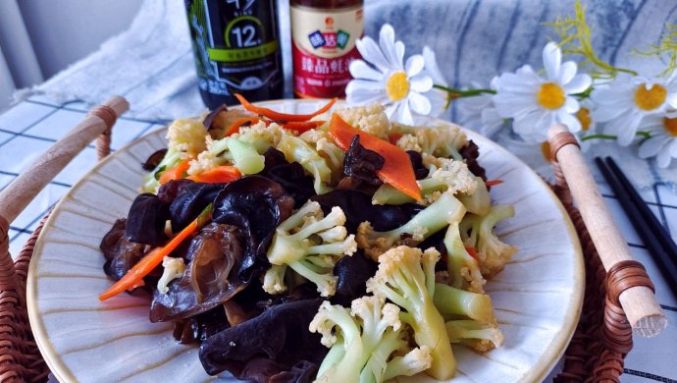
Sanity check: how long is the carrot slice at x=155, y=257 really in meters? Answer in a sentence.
Based on the photo, the length of the carrot slice at x=155, y=257 is estimated at 0.065 m.
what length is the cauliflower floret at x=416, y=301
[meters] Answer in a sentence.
Tip to tip, the cauliflower floret at x=416, y=301 measures about 0.058 m.
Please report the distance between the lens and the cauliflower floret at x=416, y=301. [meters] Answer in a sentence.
The cauliflower floret at x=416, y=301 is at a depth of 0.340 m.
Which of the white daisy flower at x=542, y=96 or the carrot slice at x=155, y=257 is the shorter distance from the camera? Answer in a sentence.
Comparing the white daisy flower at x=542, y=96 with the carrot slice at x=155, y=257, the nearer to the camera is the carrot slice.
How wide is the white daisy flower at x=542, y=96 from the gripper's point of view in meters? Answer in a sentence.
The real width of the white daisy flower at x=542, y=96 is roughly 0.053 m.
